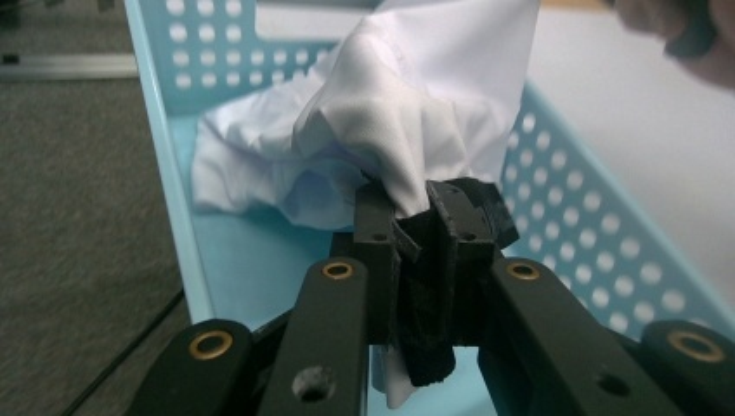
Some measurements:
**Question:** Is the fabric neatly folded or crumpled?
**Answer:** The fabric is crumpled.

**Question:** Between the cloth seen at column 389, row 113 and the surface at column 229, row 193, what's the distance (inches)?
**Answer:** About 5.8 inches.

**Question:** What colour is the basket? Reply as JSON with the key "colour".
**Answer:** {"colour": "light blue"}

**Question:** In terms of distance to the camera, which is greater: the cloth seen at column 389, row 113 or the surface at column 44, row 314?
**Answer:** Probably the surface at column 44, row 314.

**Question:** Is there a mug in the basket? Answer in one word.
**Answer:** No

